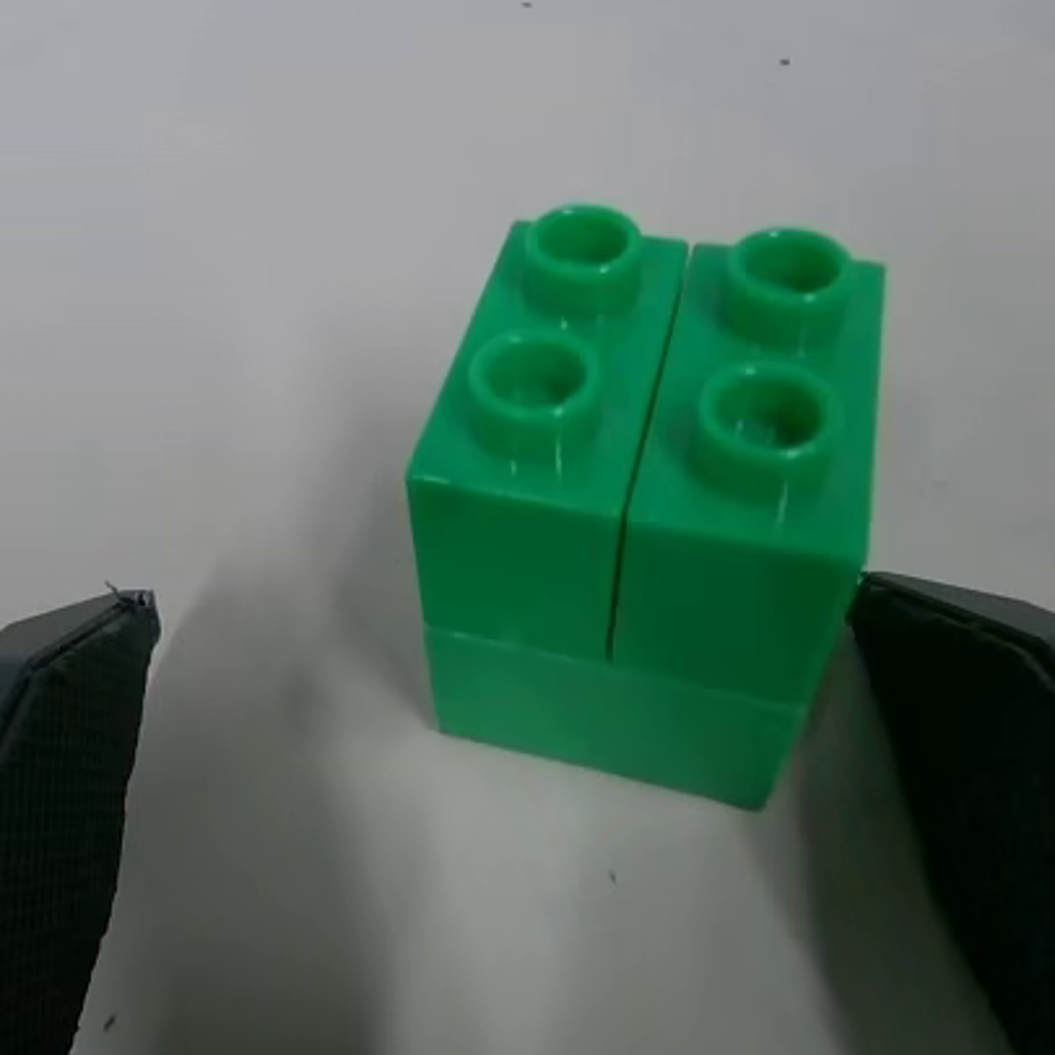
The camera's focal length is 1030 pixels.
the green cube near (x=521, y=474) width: 0.016 m
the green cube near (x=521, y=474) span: 0.040 m
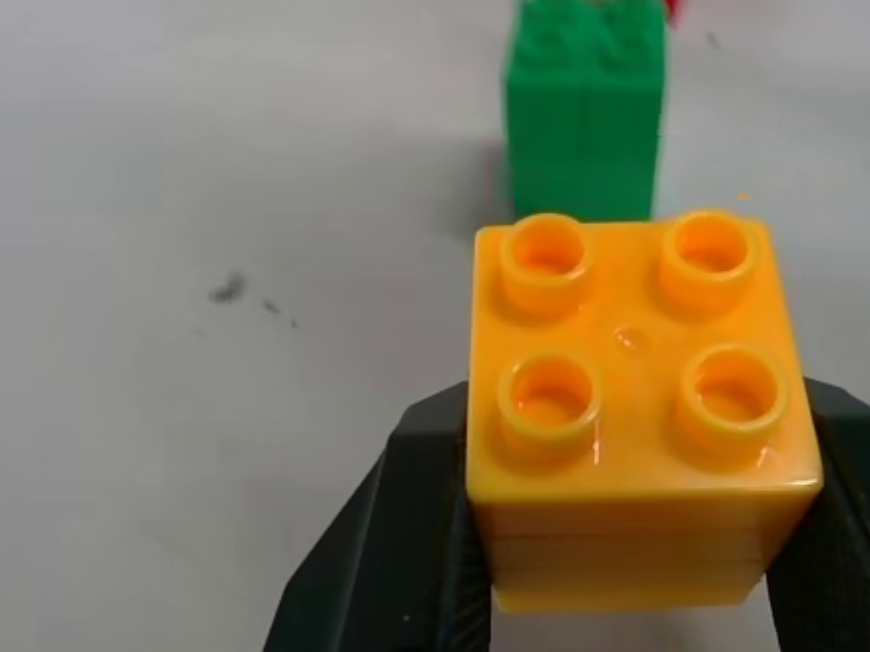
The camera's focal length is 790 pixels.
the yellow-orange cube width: 0.033 m
